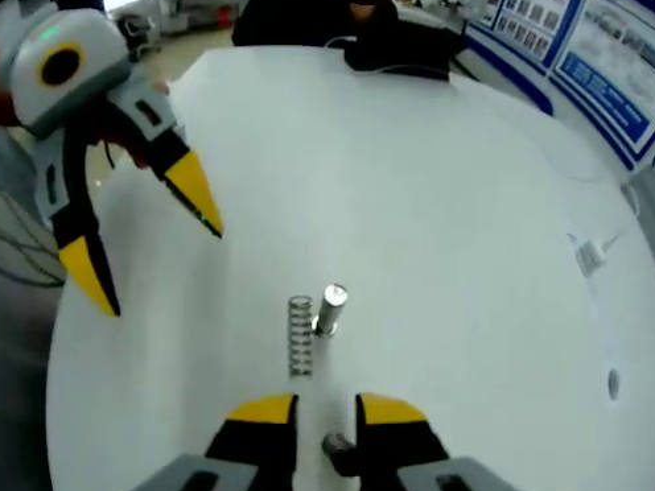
depth reading for the surface at x=256, y=60 ... 428 mm
the surface at x=363, y=370 depth (from camera) ... 170 mm
distance camera to the surface at x=108, y=219 ... 209 mm
